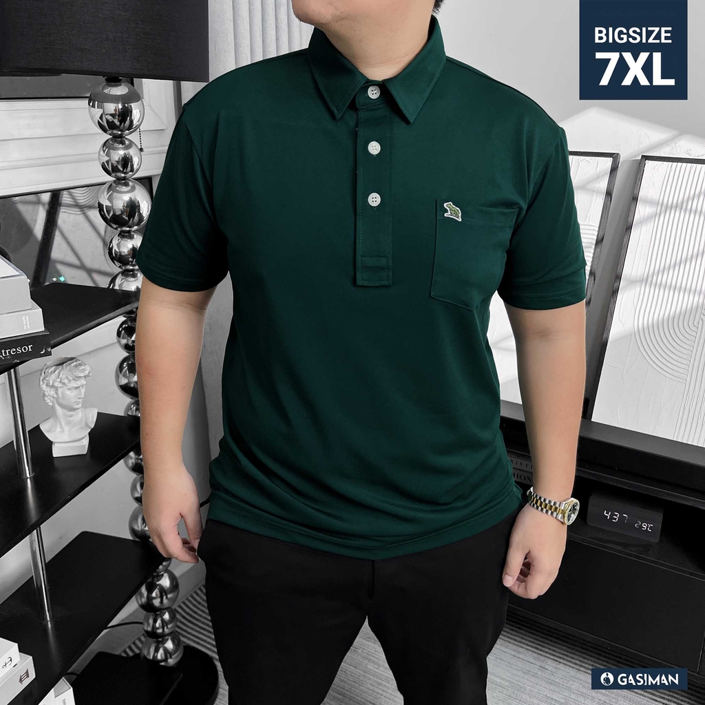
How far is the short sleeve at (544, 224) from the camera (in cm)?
96.0
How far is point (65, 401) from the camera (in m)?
1.315
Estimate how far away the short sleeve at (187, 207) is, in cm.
96.5
